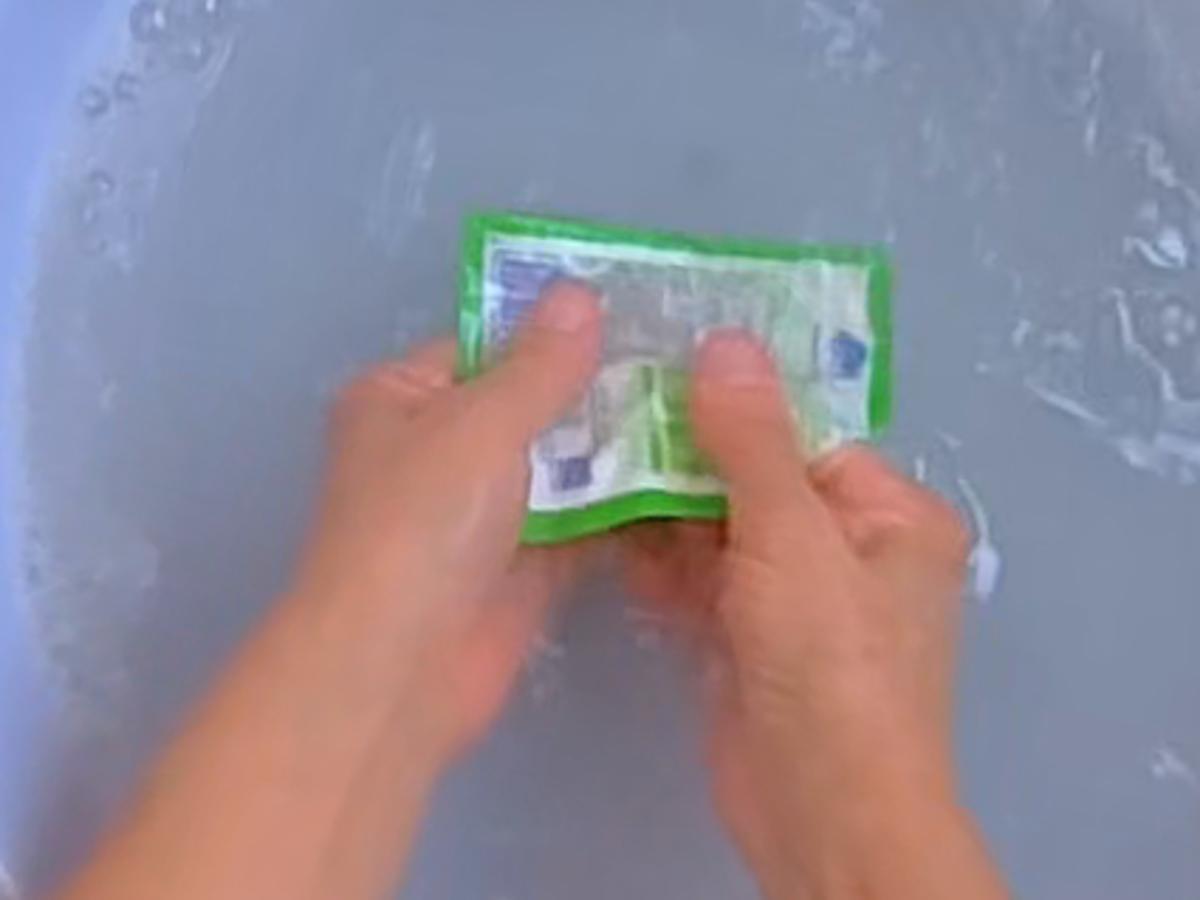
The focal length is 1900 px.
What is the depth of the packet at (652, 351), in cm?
44.4
